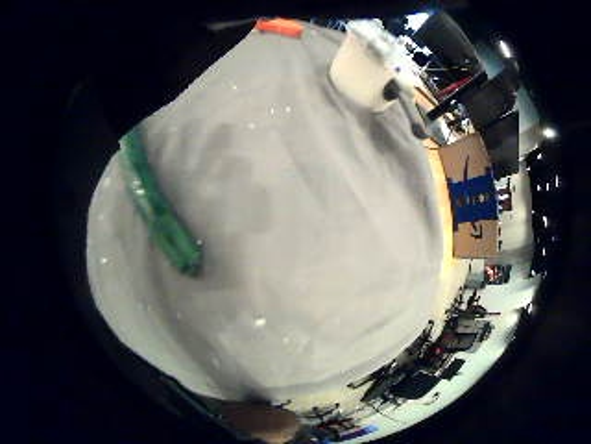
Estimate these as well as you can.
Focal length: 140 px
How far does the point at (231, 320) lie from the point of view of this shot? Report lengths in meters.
0.09 m

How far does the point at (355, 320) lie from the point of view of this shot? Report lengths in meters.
0.11 m

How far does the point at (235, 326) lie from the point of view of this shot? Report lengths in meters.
0.08 m

